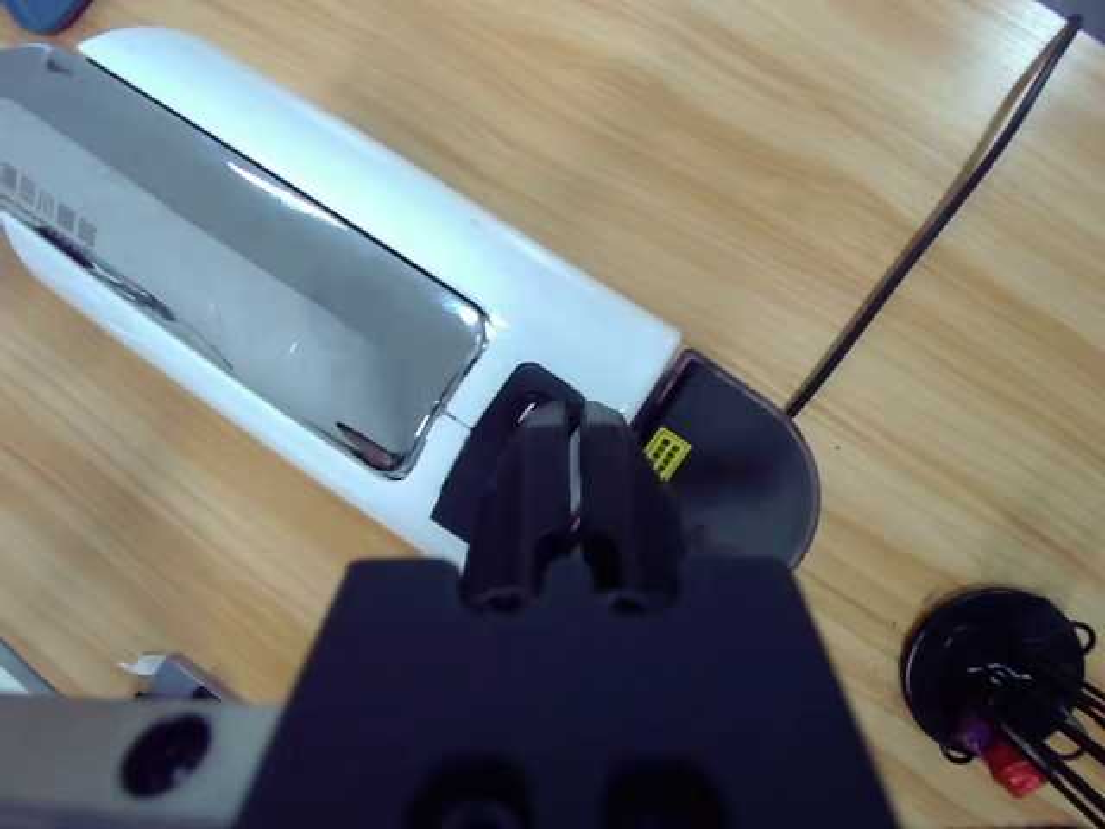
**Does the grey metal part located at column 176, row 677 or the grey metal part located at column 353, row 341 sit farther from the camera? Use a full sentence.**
For the grey metal part located at column 176, row 677 versus the grey metal part located at column 353, row 341, the deeper object is the grey metal part located at column 176, row 677.

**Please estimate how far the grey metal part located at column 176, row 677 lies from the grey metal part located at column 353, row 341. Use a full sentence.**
The segment joining the grey metal part located at column 176, row 677 and the grey metal part located at column 353, row 341 has a length of 0.414 m.

